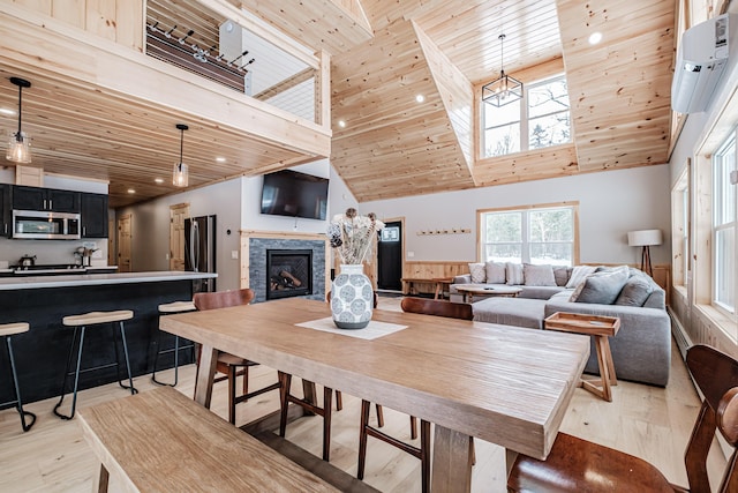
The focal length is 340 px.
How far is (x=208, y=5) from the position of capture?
301 cm

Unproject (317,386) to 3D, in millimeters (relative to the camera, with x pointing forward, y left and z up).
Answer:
(2863, 427, -1160)

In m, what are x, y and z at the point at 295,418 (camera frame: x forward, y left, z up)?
(2.34, 0.50, -1.17)

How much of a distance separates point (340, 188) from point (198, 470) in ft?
27.4

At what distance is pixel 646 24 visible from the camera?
4117mm

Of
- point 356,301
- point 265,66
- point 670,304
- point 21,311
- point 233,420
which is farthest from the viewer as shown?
point 670,304

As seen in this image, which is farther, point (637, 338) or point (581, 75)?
point (581, 75)

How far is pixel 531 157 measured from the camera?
671 centimetres

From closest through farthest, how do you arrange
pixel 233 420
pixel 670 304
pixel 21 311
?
pixel 233 420
pixel 21 311
pixel 670 304

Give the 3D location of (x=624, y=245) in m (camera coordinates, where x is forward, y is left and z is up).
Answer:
(6.04, -4.48, 0.02)

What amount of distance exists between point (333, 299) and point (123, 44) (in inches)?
101

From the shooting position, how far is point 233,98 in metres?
3.21

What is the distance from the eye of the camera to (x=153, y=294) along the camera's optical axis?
338cm

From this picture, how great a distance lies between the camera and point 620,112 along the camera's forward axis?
516 cm

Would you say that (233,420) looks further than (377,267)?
No

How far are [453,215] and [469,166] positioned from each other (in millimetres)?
1205

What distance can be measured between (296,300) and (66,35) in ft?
7.60

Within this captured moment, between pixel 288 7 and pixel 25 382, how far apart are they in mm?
4080

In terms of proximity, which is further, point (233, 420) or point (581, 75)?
point (581, 75)

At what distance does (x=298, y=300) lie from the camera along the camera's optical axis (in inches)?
93.9

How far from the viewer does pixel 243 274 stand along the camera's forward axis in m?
5.47

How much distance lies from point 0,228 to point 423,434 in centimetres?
607

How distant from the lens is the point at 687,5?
3.26 m
